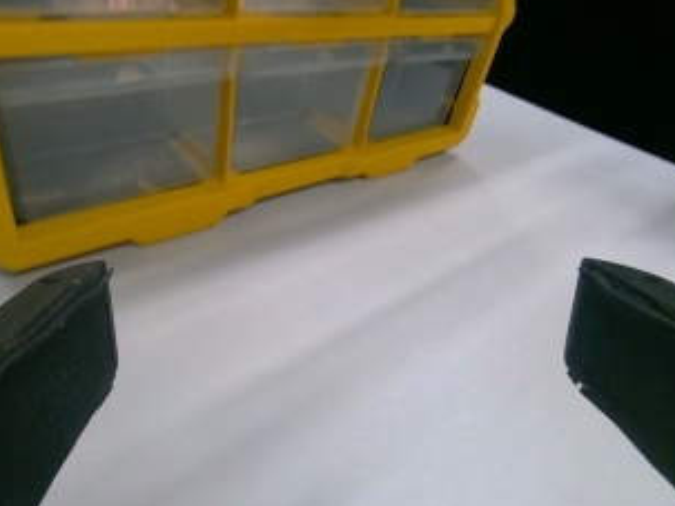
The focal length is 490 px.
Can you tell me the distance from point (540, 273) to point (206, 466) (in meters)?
0.25

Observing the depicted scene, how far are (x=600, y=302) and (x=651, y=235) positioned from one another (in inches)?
15.04

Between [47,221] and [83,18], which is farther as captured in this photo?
[47,221]

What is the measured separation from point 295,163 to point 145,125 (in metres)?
0.12

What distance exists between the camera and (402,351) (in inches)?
9.83

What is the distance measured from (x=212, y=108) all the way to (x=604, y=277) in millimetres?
228

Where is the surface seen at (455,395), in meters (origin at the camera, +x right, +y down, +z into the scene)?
(0.055, 0.067, 0.234)

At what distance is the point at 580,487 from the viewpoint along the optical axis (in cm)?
21.0

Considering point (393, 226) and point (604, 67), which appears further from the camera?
point (604, 67)

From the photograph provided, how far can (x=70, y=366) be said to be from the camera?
74mm

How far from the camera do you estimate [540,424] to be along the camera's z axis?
0.23 meters

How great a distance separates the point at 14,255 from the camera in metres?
0.22

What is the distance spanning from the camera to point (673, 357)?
75 millimetres

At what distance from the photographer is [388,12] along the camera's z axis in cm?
31.5

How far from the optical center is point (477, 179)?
1.418 ft

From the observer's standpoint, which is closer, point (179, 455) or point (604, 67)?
point (179, 455)

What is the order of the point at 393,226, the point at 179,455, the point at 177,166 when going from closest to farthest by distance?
the point at 179,455 → the point at 177,166 → the point at 393,226

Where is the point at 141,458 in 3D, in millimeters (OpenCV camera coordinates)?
(-74, 77, 175)

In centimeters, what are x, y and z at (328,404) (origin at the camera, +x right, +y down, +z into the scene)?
(-0.4, 6.6, 21.3)

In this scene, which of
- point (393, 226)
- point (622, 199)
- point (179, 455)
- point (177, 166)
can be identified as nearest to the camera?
point (179, 455)

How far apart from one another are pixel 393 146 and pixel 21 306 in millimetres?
350

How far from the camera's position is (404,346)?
0.830 ft

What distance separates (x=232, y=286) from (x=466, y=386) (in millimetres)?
129
